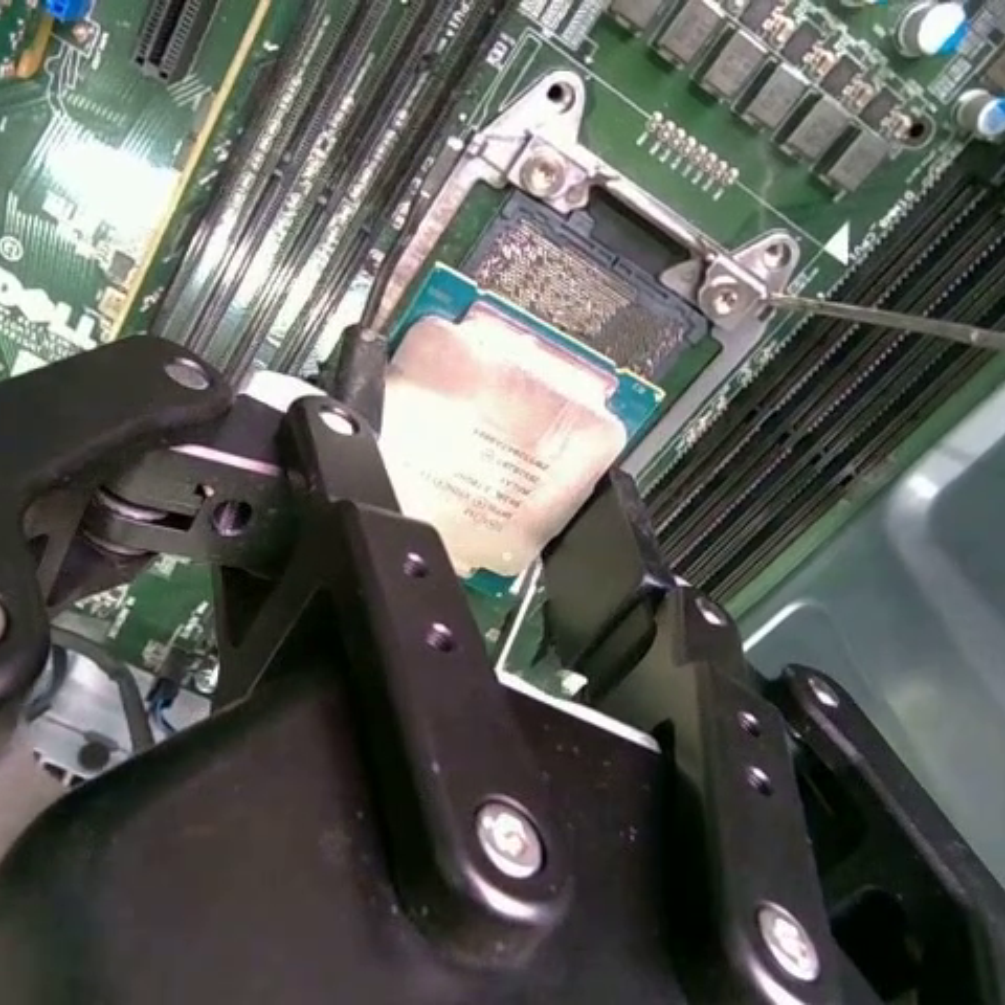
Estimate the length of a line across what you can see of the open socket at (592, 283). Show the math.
True size ≈ 5.2 cm
Opposite edges: (489, 224), (695, 343)
Size in the image = sqrt((695 - 489)^2 + (343 - 224)^2) = 238 px
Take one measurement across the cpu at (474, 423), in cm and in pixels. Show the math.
True size ≈ 4.3 cm
Opposite edges: (385, 366), (586, 496)
Size in the image = sqrt((586 - 385)^2 + (496 - 366)^2) = 239 px
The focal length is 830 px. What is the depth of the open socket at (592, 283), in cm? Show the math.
Depth = focal length * true size / size in the image = 830 * 5.2 / 238 = 18.1 cm
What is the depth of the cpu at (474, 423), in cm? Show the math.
Depth = focal length * true size / size in the image = 830 * 4.3 / 239 = 14.9 cm
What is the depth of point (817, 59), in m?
0.152
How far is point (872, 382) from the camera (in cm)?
18.4
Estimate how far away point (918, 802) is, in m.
0.099
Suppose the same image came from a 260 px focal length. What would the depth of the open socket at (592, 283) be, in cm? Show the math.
Depth = focal length * true size / size in the image = 260 * 5.2 / 238 = 5.7 cm
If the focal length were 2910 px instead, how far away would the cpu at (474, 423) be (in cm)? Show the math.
Depth = focal length * true size / size in the image = 2910 * 4.3 / 239 = 52.4 cm
